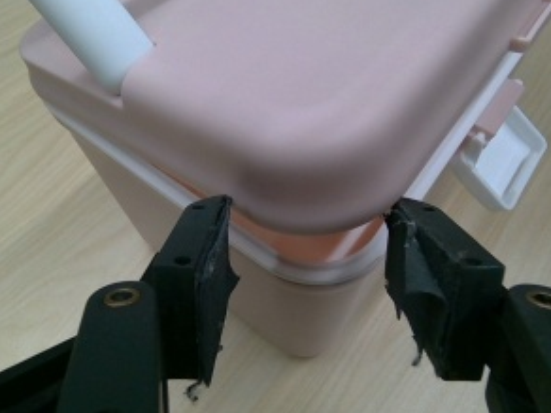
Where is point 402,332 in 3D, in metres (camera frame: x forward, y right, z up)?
(0.240, 0.075, -0.074)

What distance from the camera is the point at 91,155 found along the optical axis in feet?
0.618

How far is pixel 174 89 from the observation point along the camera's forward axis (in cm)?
11.8

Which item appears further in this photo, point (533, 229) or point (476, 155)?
point (533, 229)

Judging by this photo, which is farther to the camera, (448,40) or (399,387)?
(399,387)

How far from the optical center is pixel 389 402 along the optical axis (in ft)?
0.723

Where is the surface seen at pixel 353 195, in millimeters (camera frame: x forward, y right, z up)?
(93, 18, 3)

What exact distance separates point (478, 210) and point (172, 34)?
0.772 ft

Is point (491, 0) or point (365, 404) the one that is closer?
point (491, 0)

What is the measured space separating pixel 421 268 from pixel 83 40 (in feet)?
0.333

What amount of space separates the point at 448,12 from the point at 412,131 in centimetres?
5.9

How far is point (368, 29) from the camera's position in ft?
0.405

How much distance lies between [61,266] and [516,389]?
0.271 m

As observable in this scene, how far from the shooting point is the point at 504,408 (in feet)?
0.220

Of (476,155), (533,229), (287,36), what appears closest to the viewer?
(287,36)

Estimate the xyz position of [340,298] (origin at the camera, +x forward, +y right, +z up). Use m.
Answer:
(0.151, 0.024, -0.034)

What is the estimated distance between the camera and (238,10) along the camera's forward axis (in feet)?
0.477

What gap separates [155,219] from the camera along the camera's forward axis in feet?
0.651

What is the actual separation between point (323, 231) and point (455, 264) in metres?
0.042

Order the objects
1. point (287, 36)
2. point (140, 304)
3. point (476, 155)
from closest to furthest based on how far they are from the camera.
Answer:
point (140, 304) → point (287, 36) → point (476, 155)

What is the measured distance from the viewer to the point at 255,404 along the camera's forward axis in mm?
221

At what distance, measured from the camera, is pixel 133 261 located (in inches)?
10.61
